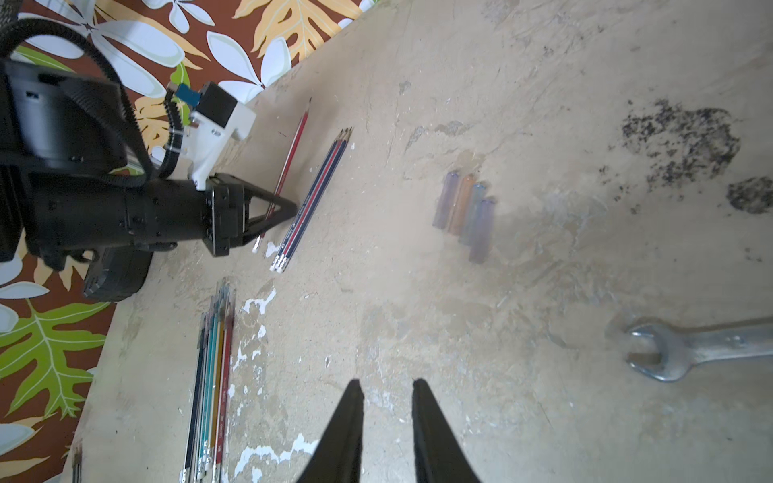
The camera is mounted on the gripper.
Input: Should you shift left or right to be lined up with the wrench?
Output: Right, as far as I can tell.
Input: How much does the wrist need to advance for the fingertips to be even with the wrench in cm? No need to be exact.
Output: Approx. 4 cm.
